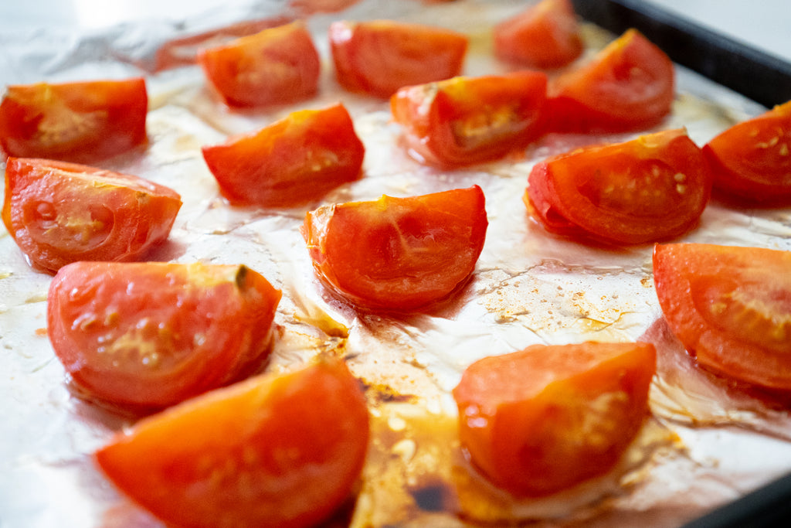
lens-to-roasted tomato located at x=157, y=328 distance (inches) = 8.9
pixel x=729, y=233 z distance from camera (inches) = 11.2
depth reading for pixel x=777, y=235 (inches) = 11.2
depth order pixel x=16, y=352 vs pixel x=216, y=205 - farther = pixel x=216, y=205
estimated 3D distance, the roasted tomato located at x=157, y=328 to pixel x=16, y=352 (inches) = 1.8
